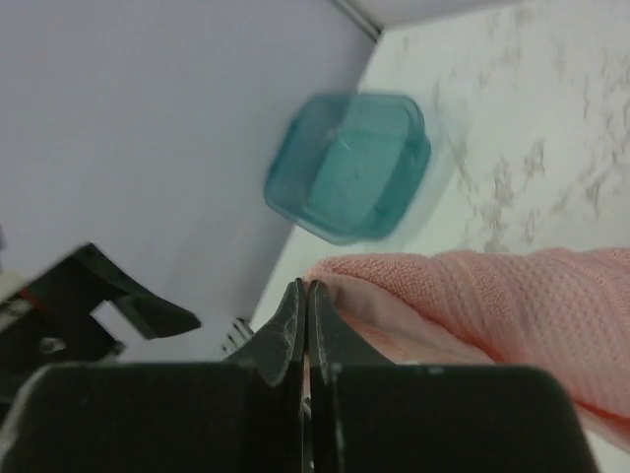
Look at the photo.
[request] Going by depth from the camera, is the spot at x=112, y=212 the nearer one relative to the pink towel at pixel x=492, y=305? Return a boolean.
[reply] False
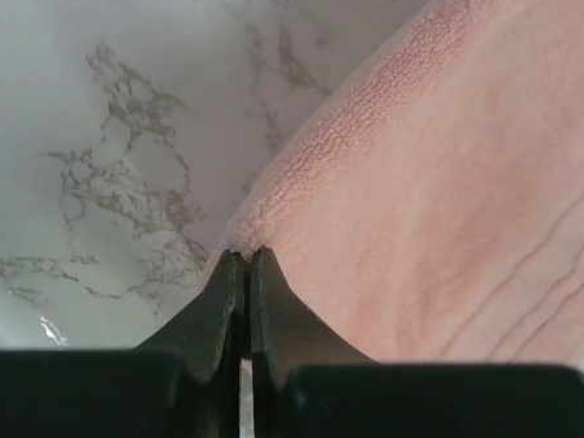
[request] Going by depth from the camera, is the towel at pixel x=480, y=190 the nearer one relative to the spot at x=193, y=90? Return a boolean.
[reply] False
